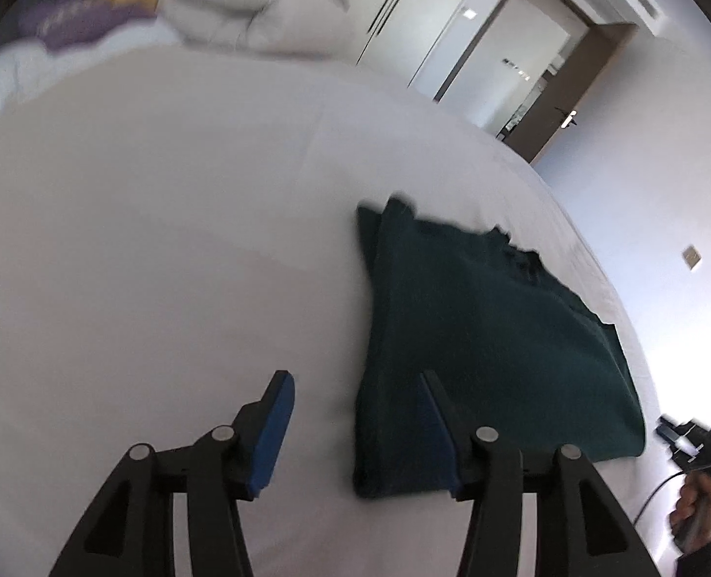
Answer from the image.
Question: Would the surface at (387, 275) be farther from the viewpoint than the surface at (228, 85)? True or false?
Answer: False

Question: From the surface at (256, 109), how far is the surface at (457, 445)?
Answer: Around 43.4 centimeters

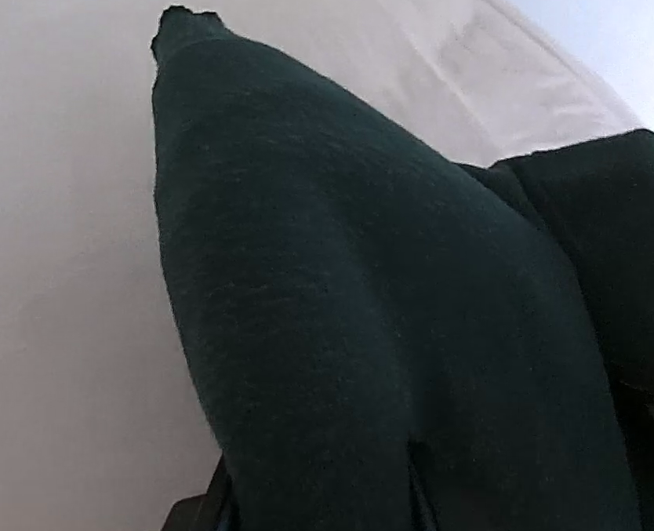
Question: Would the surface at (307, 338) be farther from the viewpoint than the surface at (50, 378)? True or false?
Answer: False

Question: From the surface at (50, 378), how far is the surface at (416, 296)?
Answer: Around 15.9 centimeters

